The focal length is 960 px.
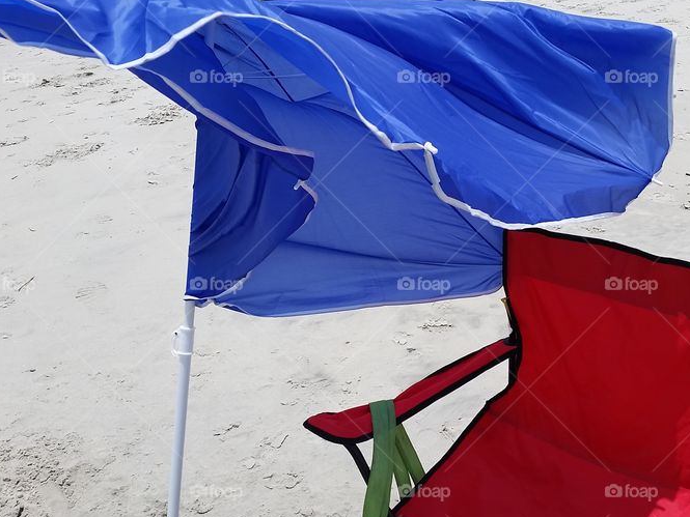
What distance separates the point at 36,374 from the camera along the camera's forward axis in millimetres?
3666

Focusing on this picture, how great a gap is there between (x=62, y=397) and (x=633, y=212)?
2.61m

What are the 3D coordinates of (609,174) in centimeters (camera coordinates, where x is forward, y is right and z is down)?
(230, 64, -20)

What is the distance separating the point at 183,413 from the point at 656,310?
51.2 inches

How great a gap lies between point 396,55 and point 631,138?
2.09 feet

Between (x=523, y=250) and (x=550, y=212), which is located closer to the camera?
(x=550, y=212)

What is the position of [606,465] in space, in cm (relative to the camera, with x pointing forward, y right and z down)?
(272, 75, 59)

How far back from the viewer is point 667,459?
261cm

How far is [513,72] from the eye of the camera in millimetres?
2401

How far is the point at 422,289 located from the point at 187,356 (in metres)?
0.77

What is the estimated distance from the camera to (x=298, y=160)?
2338 mm

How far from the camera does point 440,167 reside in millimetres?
2016

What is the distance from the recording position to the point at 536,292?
281 centimetres

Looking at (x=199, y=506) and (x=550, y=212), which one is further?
(x=199, y=506)

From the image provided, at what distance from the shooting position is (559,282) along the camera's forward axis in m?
2.78

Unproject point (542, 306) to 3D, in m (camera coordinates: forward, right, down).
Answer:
(2.81, 0.58, 0.14)

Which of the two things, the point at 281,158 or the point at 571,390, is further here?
the point at 571,390

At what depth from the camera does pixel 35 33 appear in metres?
1.93

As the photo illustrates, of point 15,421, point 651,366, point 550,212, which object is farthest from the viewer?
point 15,421

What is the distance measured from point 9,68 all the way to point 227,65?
17.6 ft

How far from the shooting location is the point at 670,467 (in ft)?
8.54

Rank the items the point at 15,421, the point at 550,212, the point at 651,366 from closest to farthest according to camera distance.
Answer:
the point at 550,212 < the point at 651,366 < the point at 15,421

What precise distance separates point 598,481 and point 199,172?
4.60ft
